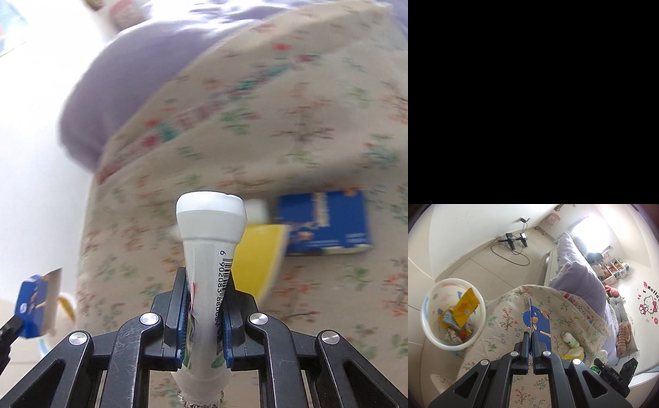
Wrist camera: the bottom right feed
<question>How far does the floral blanket at column 505, row 323 lie from the point of view of this shot (inches)?</question>
<answer>about 10 inches</answer>
<question>Please estimate how far the flattened blue snack box at column 541, row 323 lies from the white trash bin at column 453, row 314. Answer in inches.</question>
<answer>about 11 inches</answer>
<question>Estimate the distance from the camera to the purple pillow at column 580, row 279. Answer in inches.</question>
<answer>about 12 inches</answer>
<question>Give the depth of the white trash bin at column 453, row 314 relative to the camera. Answer in inches.</question>
<answer>about 10 inches</answer>
<question>How far off is the flattened blue snack box at column 541, row 323 from whoever took this picture (inches)?</question>
<answer>about 6 inches</answer>
<question>What's the straight distance from the purple pillow at column 580, row 279 over to the floral blanket at column 505, row 323 (inches)?</question>
<answer>about 11 inches</answer>
